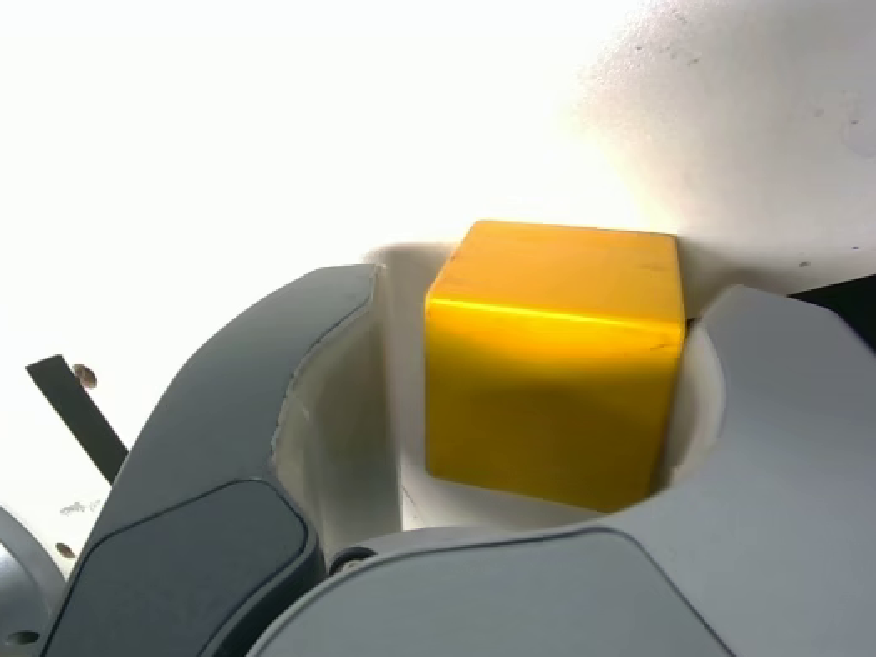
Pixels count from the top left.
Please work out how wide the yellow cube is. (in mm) Approximately 39mm.
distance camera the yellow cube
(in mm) Approximately 101mm.
